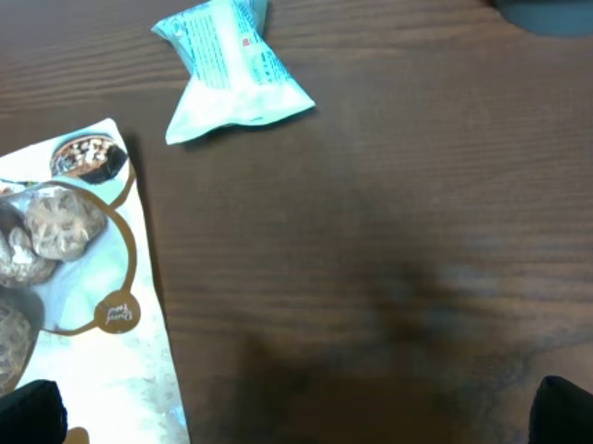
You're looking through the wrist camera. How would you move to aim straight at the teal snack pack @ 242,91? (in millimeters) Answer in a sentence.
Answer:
Move the gripper 19 mm to the left and 40 mm up.
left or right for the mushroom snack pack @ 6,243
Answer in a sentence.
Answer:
The answer is left.
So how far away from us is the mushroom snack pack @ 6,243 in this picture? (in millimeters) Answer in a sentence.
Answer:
The camera is 227 mm from the mushroom snack pack @ 6,243.
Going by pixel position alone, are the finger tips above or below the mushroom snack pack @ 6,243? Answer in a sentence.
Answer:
In the photo, the finger tips are below the mushroom snack pack @ 6,243.
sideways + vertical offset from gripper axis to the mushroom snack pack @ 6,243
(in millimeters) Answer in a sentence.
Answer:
The sideways and vertical offset from the gripper's axis to the mushroom snack pack @ 6,243 is 137 mm to the left and 25 mm down.
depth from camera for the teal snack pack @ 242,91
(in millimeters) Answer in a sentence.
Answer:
The teal snack pack @ 242,91 sits about 256 mm away.
